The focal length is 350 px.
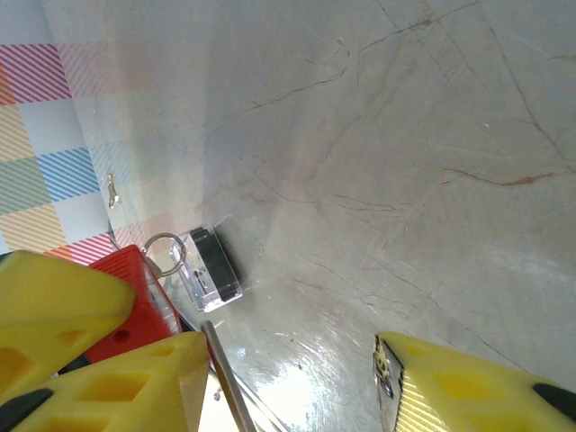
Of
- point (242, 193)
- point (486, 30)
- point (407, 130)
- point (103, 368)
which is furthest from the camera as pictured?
point (242, 193)

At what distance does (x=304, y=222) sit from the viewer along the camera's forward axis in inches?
7.17

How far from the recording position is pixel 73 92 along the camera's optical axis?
546 millimetres

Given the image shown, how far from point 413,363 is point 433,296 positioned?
0.068 metres

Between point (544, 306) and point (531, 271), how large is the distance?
0.036 ft

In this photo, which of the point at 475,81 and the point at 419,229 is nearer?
the point at 475,81

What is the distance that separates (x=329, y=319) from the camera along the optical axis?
19.2 centimetres

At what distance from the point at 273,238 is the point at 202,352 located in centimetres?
12.5

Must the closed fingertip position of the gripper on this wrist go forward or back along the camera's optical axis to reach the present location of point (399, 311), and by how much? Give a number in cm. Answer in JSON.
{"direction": "forward", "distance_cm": 5.6}

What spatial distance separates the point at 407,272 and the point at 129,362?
10.5 centimetres

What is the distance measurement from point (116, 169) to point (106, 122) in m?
0.065

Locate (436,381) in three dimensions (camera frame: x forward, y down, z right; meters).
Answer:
(0.066, 0.031, 0.029)

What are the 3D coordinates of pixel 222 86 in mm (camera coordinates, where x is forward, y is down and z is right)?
(203, -75, -35)

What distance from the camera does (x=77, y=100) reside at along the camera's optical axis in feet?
1.765

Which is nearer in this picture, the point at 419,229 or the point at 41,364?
the point at 41,364

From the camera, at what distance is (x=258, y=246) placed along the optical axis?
22.8cm

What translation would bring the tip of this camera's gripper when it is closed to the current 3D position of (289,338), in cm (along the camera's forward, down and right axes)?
(14.3, 4.6, 0.2)

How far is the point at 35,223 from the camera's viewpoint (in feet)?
2.083

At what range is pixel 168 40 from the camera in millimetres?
238

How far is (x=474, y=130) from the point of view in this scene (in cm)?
10.3

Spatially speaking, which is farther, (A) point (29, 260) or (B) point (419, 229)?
(B) point (419, 229)

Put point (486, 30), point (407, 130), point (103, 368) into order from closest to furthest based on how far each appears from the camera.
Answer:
point (103, 368), point (486, 30), point (407, 130)

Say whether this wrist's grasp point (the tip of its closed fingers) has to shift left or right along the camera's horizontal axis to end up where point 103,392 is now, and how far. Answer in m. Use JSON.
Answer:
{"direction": "left", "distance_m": 0.038}

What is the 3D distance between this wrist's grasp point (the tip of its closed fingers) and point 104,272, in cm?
6.1

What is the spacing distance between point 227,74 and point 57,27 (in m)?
0.455

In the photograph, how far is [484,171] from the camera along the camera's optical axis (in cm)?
10.4

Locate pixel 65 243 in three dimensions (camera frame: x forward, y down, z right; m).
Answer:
(0.674, 0.050, -0.420)
